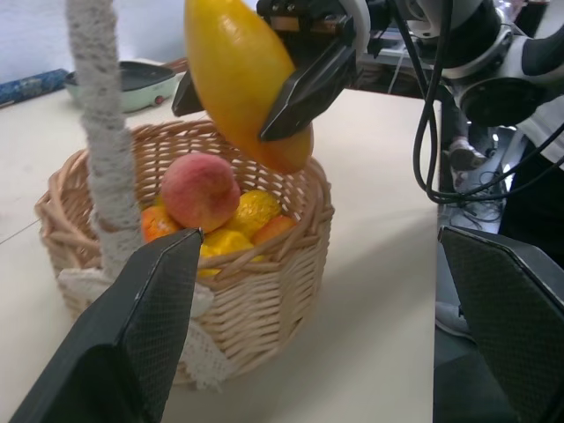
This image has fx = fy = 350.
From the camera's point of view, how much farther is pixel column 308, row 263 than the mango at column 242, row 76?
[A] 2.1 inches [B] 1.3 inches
[A] 2.1 inches

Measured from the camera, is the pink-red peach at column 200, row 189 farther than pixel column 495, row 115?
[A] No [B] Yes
[A] No

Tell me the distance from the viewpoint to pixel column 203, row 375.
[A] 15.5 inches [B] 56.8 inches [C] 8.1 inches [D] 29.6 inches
[C] 8.1 inches

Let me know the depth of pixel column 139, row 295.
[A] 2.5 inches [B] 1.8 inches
[A] 2.5 inches

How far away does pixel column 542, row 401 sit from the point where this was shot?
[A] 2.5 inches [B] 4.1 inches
[A] 2.5 inches

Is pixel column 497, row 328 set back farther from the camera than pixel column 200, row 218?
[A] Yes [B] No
[B] No

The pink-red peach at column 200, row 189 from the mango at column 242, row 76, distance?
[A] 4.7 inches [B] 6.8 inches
[A] 4.7 inches

